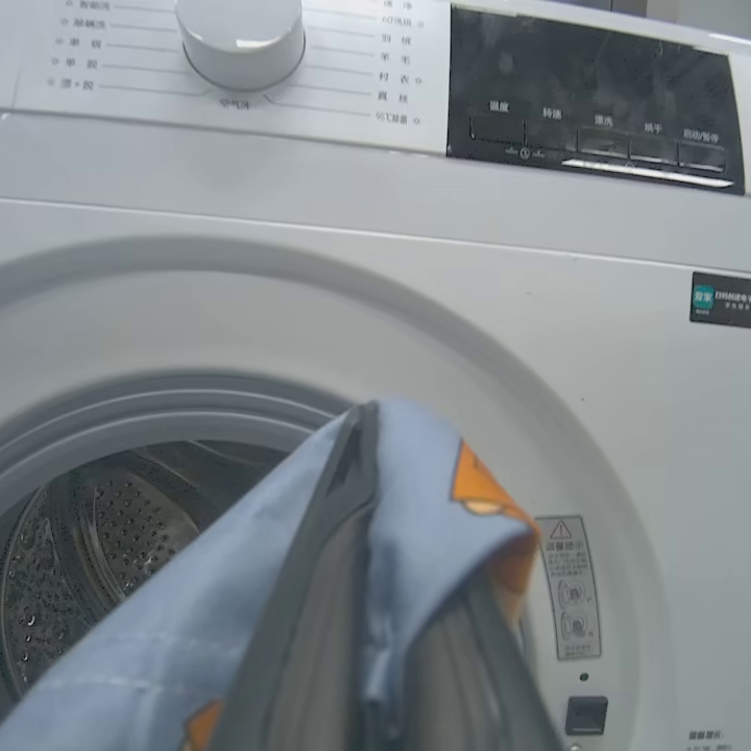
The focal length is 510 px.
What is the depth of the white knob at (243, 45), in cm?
21.9
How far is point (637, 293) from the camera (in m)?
0.253
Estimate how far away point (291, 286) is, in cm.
24.2
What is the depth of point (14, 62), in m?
0.218
